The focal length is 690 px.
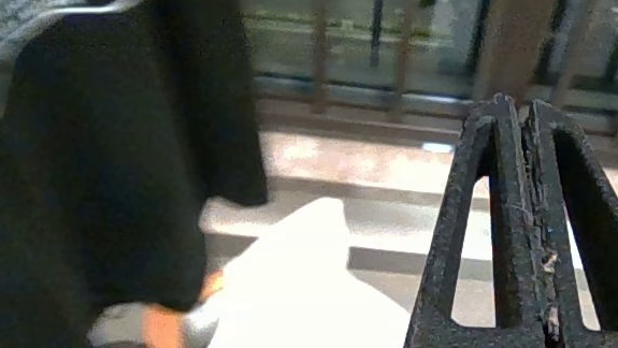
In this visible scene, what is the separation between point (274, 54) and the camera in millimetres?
1169

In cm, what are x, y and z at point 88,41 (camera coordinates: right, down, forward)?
(-13.1, -8.2, 46.0)

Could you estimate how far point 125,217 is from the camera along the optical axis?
572 mm

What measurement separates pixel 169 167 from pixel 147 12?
4.95 inches

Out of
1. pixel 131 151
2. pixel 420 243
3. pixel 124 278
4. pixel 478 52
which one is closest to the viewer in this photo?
pixel 131 151

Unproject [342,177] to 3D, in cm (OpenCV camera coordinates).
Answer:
(6.0, 0.5, 116.8)

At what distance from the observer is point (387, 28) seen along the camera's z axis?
1088 mm

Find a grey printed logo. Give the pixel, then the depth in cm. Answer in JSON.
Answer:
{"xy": [28, 20], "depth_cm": 42.6}

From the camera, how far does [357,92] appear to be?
1195mm

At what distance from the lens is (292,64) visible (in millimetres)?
1176

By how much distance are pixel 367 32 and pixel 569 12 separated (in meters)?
0.319

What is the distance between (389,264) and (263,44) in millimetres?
481

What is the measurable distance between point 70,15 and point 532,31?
2.487 feet

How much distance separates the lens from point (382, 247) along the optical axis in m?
1.313

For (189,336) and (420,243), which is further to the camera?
(420,243)

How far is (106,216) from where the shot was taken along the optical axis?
0.563 metres

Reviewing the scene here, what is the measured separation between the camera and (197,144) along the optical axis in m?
0.653

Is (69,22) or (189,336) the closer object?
(69,22)
